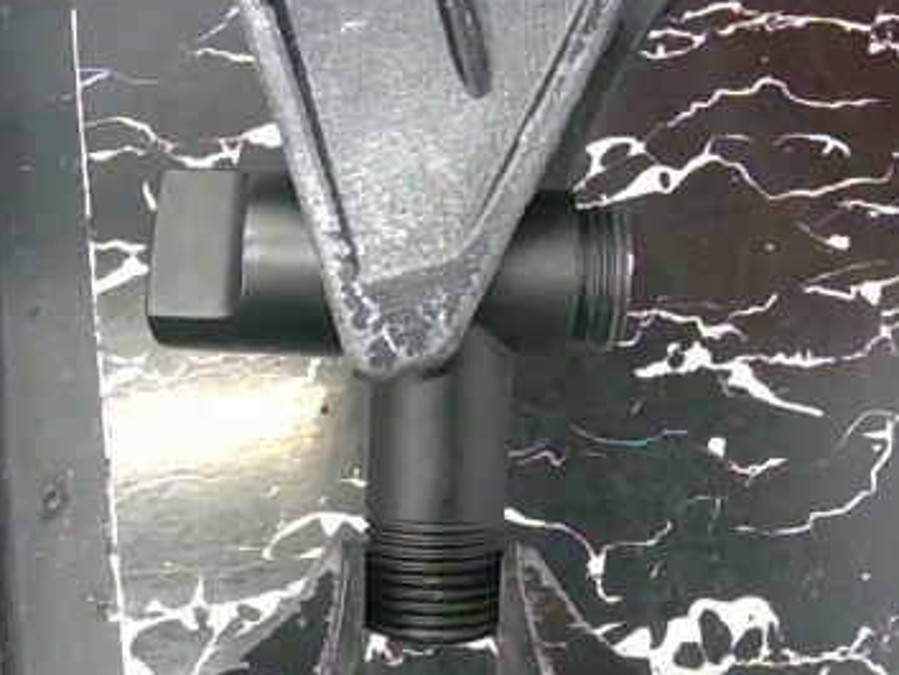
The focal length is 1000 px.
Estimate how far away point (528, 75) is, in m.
0.118
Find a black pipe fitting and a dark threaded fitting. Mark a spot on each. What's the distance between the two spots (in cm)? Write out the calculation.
Black pipe fitting: pixel (235, 284), depth ≈ 12.9 cm
Dark threaded fitting: pixel (604, 227), depth ≈ 13.2 cm
Gap in the image plane ≈ 4.9 cm
Depth gap = 13.2 − 12.9 = 0.3 cm
Straight-line distance = √(gap in the image plane² + depth gap²) = √(4.9² + 0.3²) = 4.9 cm
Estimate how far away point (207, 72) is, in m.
0.349
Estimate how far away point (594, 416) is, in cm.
33.1
